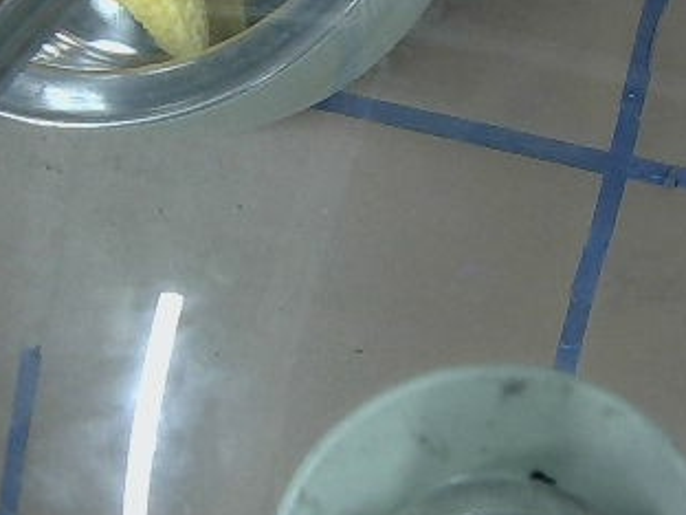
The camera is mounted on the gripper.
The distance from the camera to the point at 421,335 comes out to 46.4 cm.
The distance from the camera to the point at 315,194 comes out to 46.1 cm.
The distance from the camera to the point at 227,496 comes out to 49.0 cm.
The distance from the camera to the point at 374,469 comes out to 15.0 cm.
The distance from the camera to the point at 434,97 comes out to 44.5 cm.
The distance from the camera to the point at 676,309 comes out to 44.2 cm.
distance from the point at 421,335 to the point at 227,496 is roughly 12.1 cm
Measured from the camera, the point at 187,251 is 47.6 cm away.
